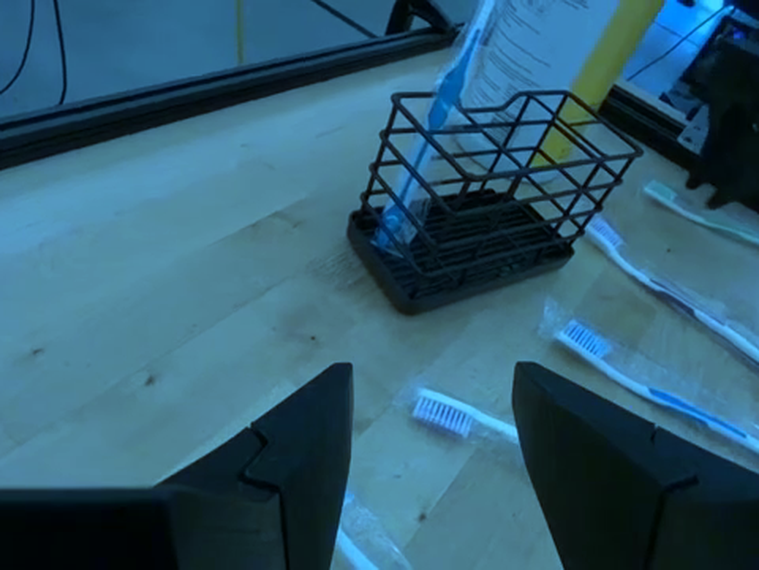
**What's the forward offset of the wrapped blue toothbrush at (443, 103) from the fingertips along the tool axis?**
Roughly 0.198 m.

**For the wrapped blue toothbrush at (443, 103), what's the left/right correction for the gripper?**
0.021 m right.

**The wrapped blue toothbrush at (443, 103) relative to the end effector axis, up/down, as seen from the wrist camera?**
0.056 m up.

